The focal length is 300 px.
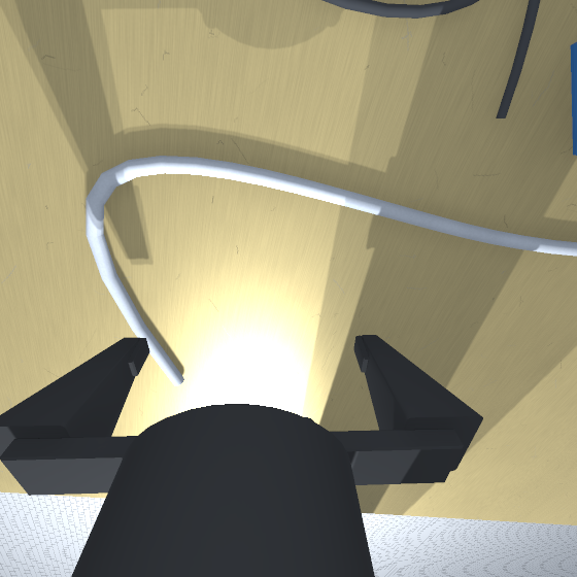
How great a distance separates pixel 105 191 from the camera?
10.9 centimetres

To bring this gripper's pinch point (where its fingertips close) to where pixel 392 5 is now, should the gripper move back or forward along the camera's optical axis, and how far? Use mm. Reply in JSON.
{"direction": "back", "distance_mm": 40}

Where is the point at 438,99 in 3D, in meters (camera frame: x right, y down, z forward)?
(0.052, -0.065, 0.105)

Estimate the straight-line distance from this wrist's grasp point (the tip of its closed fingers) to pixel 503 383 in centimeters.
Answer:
15.7

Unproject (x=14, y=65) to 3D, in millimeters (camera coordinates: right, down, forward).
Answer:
(-85, -69, 94)

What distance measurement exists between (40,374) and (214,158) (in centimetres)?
14.5

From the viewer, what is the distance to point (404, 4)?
0.090 metres

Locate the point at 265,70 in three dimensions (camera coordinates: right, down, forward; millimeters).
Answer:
(-7, -70, 98)

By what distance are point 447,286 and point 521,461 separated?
7.20 inches

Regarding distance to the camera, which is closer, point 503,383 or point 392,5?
point 392,5

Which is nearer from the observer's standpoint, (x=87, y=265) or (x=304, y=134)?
(x=304, y=134)

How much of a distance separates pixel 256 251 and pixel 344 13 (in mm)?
83

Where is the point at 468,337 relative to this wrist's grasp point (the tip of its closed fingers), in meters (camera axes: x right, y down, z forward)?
(0.111, 0.003, 0.032)

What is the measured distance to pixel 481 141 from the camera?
0.113 meters

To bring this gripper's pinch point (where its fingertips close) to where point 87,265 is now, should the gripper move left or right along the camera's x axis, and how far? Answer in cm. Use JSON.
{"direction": "left", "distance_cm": 7.0}

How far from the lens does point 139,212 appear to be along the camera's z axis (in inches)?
4.67

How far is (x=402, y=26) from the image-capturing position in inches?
3.72

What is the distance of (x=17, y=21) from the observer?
0.291ft

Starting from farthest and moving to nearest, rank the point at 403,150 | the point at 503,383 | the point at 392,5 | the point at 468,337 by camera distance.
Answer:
1. the point at 503,383
2. the point at 468,337
3. the point at 403,150
4. the point at 392,5

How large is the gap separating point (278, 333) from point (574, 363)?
17.4 centimetres

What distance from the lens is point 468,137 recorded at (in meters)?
0.112

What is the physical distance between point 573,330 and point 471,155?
0.398 feet

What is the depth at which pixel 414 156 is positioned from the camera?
0.114 m

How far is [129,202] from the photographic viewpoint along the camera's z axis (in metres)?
0.116

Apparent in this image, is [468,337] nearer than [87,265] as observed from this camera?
No

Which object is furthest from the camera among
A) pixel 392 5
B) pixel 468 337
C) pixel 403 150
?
pixel 468 337
